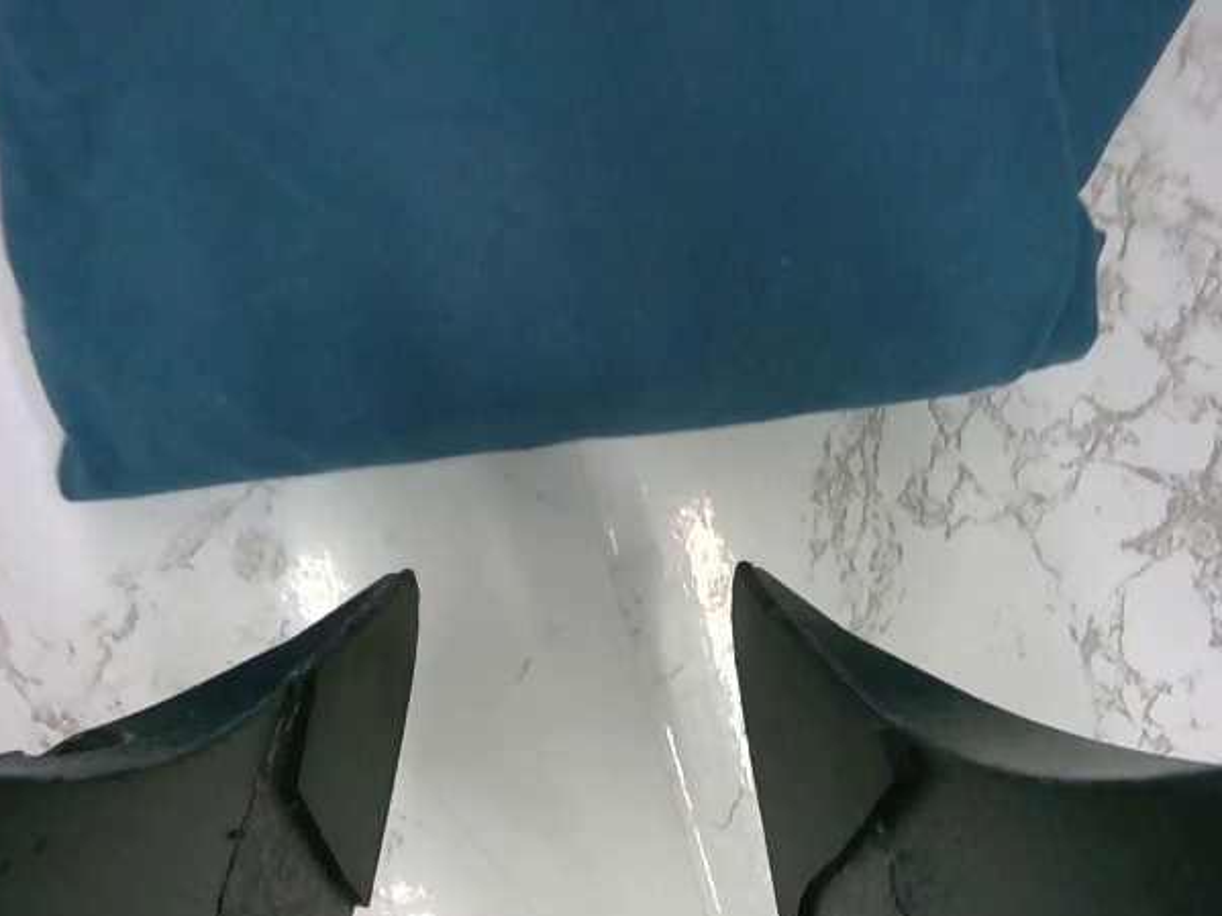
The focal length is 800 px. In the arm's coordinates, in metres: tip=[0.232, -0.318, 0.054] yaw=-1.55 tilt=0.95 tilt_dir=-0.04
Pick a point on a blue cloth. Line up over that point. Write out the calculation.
Blue cloth: pixel (321, 233)
Where the gripper would land: (558, 583)
Error right in the picture: about -0.049 m
Error up in the picture: about 0.070 m
Picture right, in the arm's axes = (cos(yaw), sin(yaw)) = (cos(-1.55), sin(-1.55)) = (0.021, -1.000)
Picture up, in the arm's axes = (-sin(yaw), cos(yaw)) = (1.000, 0.021)
Move = error right * picture right + error up * picture up = -0.049 * (0.021, -1.000) + 0.070 * (1.000, 0.021) = (0.069, 0.050) m
Goal = tip + move = (0.232, -0.318) + (0.069, 0.050) = (0.301, -0.268) m
Length of the move = sqrt(0.069^2 + 0.050^2) = 0.085 m
Lined up before the move (within 0.02 m)? 0.085 >= 0.02, so no
